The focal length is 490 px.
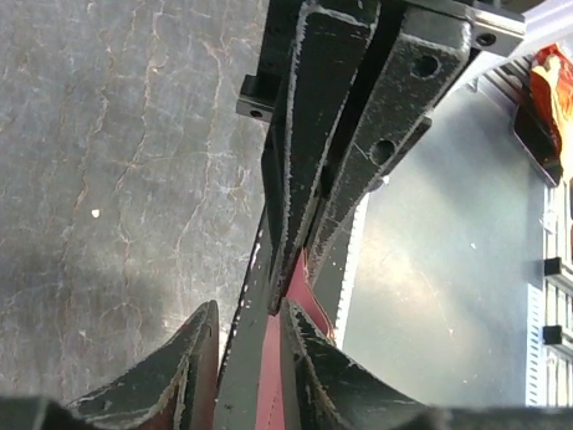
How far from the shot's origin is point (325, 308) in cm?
50.8

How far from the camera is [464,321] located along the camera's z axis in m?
0.642

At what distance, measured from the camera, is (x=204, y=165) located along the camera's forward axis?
0.471m

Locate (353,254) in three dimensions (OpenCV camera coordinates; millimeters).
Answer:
(75, 45, 555)

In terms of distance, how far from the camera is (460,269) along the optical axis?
665 mm

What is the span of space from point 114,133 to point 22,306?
16.7 centimetres

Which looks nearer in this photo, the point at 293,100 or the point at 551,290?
the point at 293,100

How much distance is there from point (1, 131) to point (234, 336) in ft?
0.846

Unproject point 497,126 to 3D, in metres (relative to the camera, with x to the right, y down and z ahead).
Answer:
(0.341, -0.143, 0.822)

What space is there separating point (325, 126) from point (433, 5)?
1.86 inches

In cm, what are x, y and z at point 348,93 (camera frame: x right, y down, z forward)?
(1.9, -3.8, 16.0)

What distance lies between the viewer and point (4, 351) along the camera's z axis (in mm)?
328

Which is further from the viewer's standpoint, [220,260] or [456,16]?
[220,260]

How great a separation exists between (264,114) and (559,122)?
741mm

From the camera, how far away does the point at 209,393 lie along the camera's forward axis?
10.9cm

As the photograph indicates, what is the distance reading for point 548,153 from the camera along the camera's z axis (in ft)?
2.818

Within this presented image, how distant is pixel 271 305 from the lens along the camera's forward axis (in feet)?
0.662

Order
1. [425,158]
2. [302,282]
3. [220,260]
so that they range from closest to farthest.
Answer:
[302,282]
[220,260]
[425,158]

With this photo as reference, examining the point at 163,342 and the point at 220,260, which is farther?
the point at 220,260

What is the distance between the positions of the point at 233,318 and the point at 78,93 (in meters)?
0.240

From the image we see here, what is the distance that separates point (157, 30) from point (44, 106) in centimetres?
14.5

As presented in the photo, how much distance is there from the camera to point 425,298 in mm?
608

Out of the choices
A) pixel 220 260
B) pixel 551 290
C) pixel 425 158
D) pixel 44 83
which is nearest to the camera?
pixel 44 83
